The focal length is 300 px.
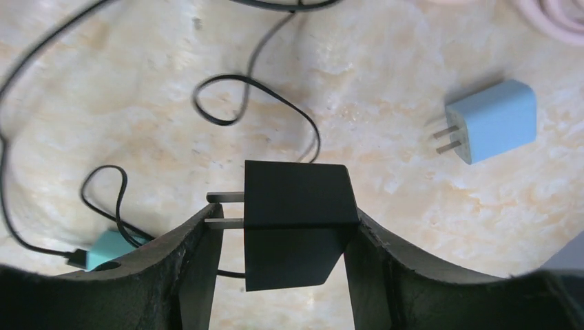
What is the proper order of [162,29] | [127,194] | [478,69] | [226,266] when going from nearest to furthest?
1. [162,29]
2. [478,69]
3. [127,194]
4. [226,266]

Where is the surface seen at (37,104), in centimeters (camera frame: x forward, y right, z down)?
(18.4, -15.9, -3.9)

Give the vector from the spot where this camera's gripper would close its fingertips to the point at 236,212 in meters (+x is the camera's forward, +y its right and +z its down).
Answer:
(0.084, -0.039, 0.015)

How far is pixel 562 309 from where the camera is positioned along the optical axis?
35mm

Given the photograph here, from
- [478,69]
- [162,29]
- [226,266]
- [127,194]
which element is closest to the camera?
[162,29]

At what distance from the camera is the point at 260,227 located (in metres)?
0.107

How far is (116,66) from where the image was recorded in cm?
17.6

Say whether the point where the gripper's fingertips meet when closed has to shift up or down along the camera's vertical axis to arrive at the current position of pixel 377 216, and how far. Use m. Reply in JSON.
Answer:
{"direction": "down", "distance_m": 0.022}

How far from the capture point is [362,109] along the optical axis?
20.1cm

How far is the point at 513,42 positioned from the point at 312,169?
163 millimetres

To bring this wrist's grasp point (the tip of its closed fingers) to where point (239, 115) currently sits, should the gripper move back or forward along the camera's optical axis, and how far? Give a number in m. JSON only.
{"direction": "forward", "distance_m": 0.048}

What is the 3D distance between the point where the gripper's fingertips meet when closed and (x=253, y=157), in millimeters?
75

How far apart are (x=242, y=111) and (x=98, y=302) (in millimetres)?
157

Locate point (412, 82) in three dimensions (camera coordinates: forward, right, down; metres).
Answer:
(0.194, 0.079, -0.056)

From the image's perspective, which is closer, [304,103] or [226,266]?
[304,103]

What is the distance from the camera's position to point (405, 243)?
97 millimetres

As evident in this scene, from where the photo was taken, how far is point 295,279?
0.494 ft

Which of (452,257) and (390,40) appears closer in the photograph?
(390,40)

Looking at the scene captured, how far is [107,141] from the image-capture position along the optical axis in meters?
0.200

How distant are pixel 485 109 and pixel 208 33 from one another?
6.80 inches

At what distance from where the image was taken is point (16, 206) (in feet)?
0.728

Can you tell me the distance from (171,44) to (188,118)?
1.82 inches

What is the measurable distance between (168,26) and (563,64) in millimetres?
251

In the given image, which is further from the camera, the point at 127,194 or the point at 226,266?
the point at 226,266

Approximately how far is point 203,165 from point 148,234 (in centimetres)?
8.5

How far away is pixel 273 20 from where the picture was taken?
16.9 cm

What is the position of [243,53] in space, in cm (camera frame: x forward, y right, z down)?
(17.7, -2.9, -6.8)
